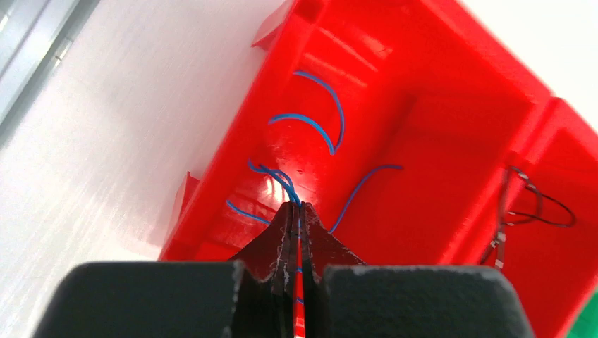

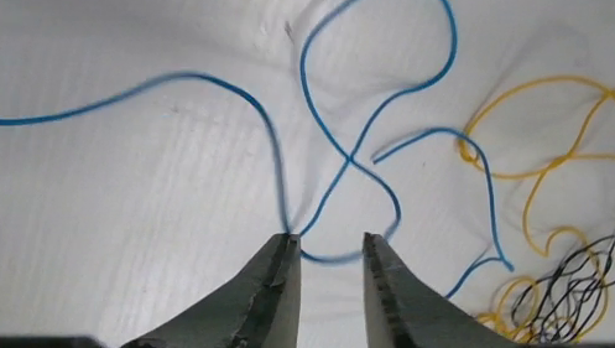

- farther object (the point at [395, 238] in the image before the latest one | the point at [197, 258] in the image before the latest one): point at [395, 238] in the image before the latest one
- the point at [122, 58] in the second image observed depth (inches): 7.3
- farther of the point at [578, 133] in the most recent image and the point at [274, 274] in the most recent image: point at [578, 133] in the most recent image
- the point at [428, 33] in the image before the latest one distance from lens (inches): 4.8
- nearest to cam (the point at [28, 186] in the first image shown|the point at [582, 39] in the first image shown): point at [28, 186] in the first image shown
